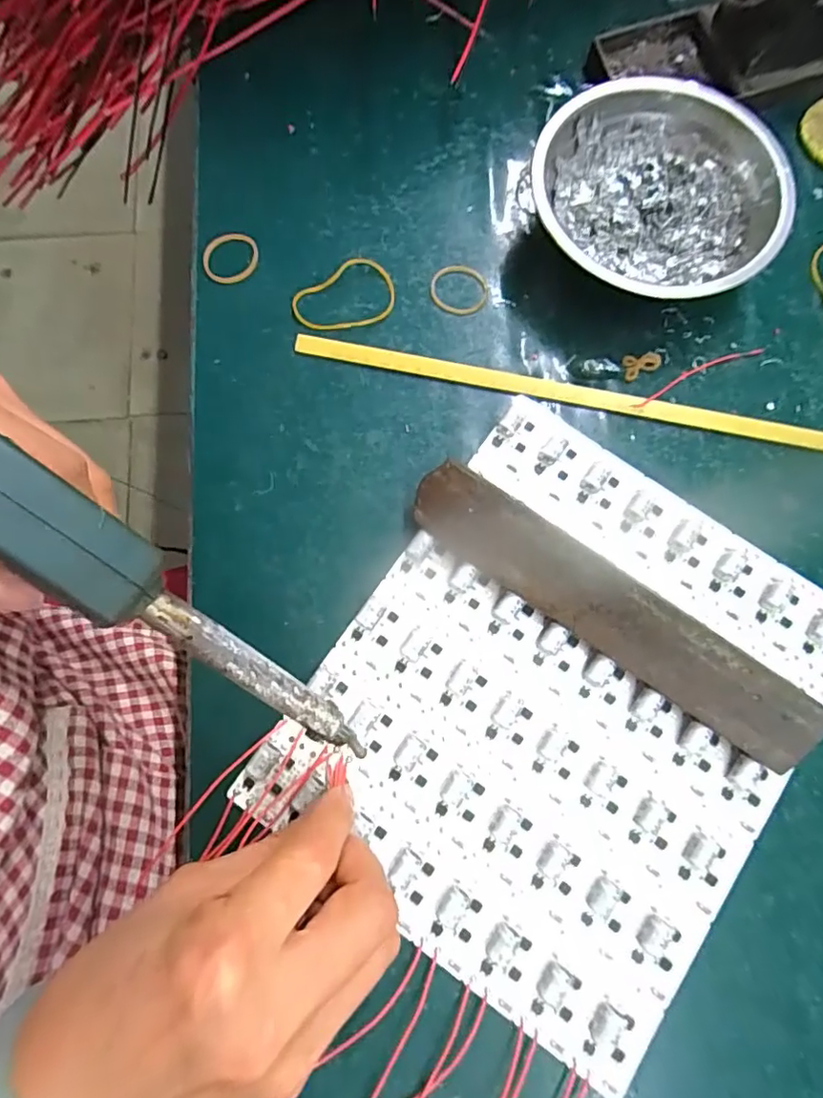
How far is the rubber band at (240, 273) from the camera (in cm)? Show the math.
Endpoints: (201, 259), (259, 259)
Physical size ≈ 3.2 cm
Apparent size = 259 - 201 = 58 px
Focal length ≈ 570 px
Distance = focal length · physical size / apparent size = 570 · 3.2 / 58 = 31.4 cm
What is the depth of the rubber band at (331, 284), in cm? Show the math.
Endpoints: (291, 298), (395, 298)
Physical size ≈ 5.6 cm
Apparent size = 395 - 291 = 104 px
Distance = focal length · physical size / apparent size = 570 · 5.6 / 104 = 30.7 cm
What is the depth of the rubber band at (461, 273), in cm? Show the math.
Endpoints: (429, 290), (490, 290)
Physical size ≈ 3.3 cm
Apparent size = 490 - 429 = 61 px
Distance = focal length · physical size / apparent size = 570 · 3.3 / 61 = 30.8 cm
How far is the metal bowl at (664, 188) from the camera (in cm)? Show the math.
Endpoints: (530, 190), (797, 190)
Physical size ≈ 14.1 cm
Apparent size = 797 - 530 = 267 px
Distance = focal length · physical size / apparent size = 570 · 14.1 / 267 = 30.1 cm
